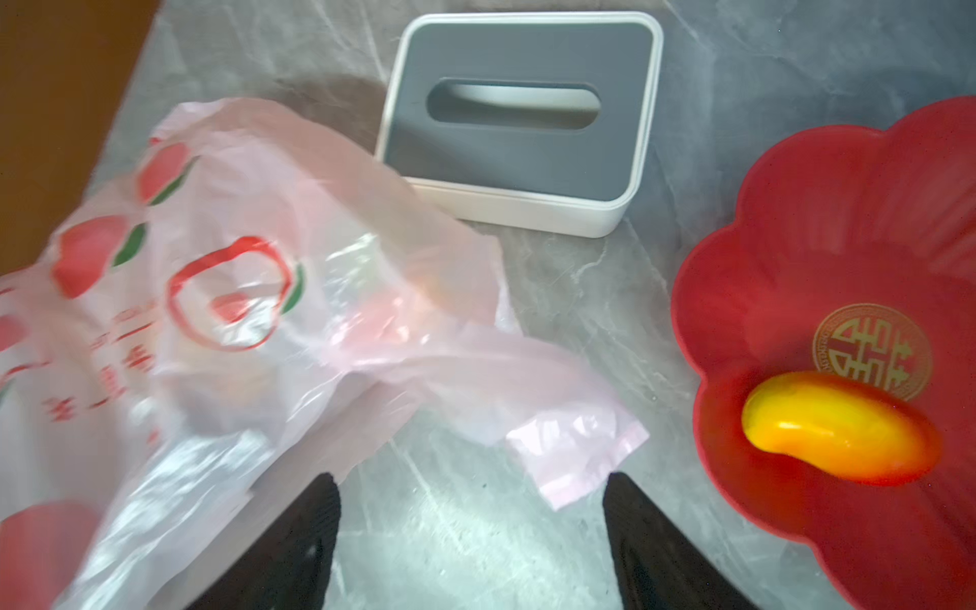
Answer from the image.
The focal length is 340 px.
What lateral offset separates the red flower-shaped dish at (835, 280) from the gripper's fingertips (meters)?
0.237 meters to the right
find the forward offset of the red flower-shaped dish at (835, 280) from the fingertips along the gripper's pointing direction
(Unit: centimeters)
13.9 centimeters
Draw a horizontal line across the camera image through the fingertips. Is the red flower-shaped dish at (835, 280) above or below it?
above
